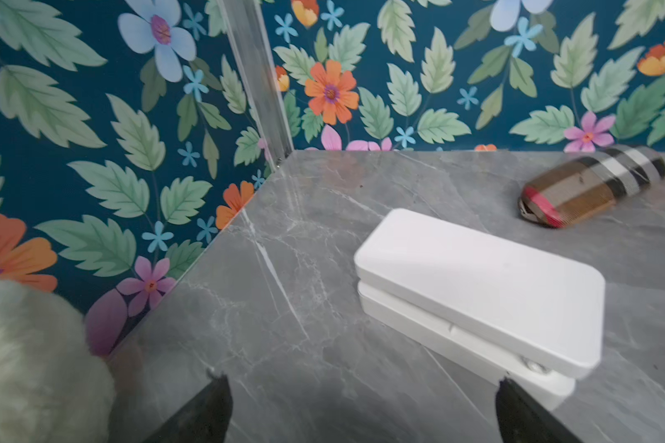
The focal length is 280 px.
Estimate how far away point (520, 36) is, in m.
0.34
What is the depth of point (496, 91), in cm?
37.9
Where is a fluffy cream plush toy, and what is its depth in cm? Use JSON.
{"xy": [47, 386], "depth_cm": 12.2}
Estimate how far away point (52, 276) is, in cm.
23.0
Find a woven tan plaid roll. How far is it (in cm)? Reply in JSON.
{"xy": [580, 187], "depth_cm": 26.3}
